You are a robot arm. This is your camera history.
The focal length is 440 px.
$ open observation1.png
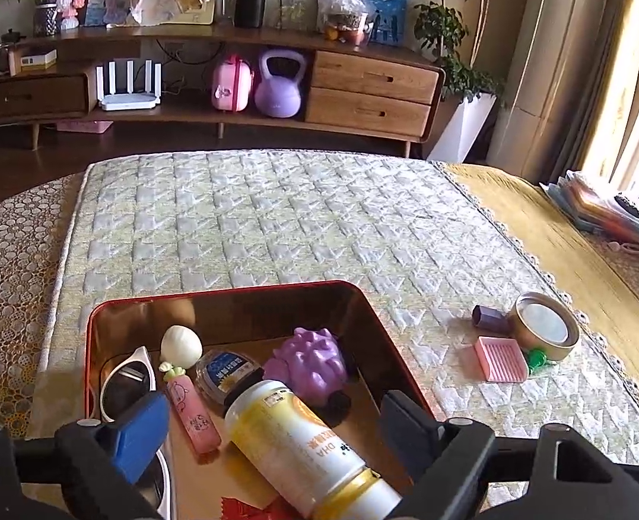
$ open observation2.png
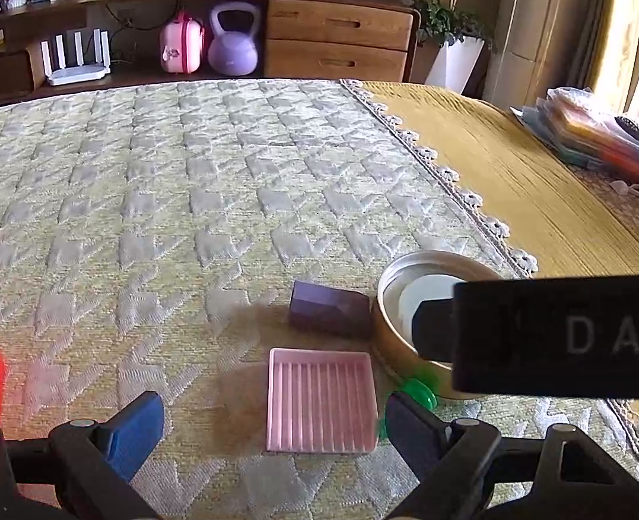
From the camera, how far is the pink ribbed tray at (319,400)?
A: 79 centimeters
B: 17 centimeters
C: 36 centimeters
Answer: B
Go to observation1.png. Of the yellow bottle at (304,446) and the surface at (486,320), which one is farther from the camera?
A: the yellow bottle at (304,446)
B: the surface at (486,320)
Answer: B
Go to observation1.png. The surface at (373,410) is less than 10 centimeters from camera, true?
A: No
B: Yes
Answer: A
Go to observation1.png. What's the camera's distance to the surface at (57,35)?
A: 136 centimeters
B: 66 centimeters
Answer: A
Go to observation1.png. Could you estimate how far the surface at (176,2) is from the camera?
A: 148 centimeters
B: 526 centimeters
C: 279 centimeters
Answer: A
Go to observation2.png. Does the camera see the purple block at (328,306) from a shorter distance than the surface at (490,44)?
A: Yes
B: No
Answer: A
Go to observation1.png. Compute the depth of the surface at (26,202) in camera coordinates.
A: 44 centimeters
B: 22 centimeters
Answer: A
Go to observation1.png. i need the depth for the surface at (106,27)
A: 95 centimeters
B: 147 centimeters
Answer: B
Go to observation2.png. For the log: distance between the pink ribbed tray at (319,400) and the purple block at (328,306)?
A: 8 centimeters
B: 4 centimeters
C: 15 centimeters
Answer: B
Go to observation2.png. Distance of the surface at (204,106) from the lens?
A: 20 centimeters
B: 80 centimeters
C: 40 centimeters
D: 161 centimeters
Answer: C
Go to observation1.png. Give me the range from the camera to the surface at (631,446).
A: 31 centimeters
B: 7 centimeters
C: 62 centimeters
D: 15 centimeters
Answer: A
